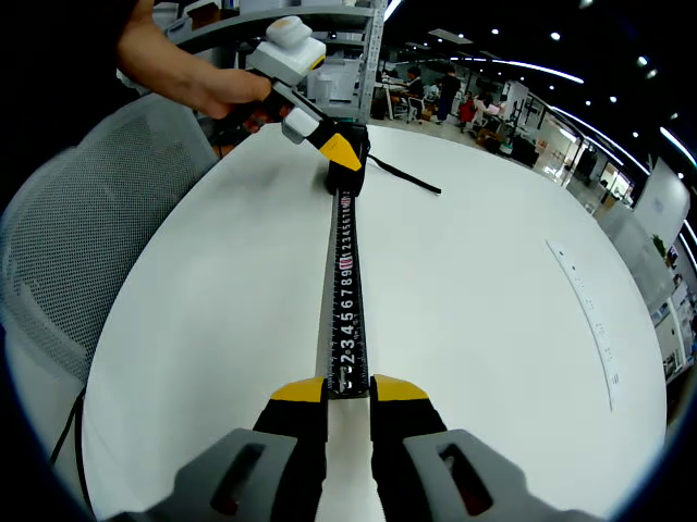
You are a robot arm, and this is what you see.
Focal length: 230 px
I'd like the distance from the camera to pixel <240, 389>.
About 0.127 metres.
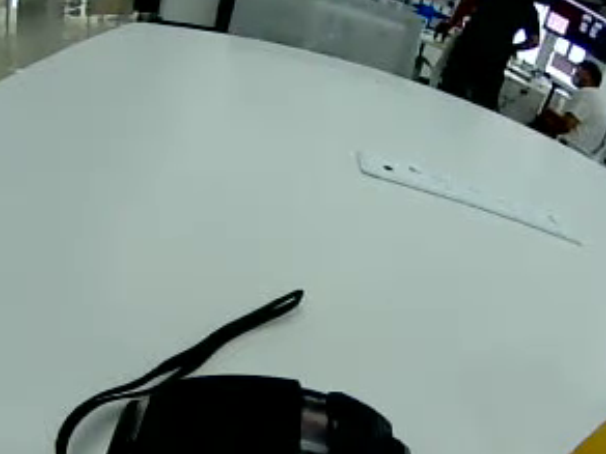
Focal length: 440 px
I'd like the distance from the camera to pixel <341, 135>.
About 0.520 metres.
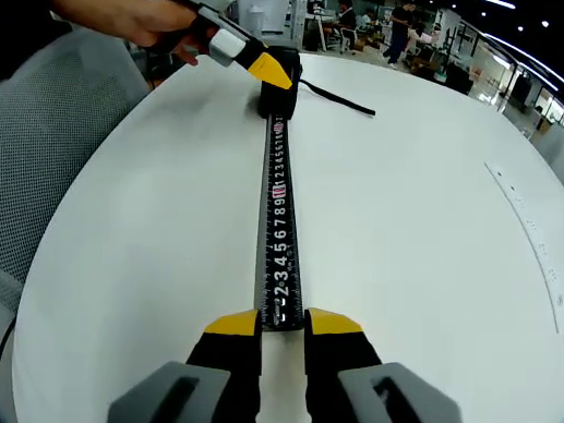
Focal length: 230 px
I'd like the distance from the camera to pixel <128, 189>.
About 0.189 metres.
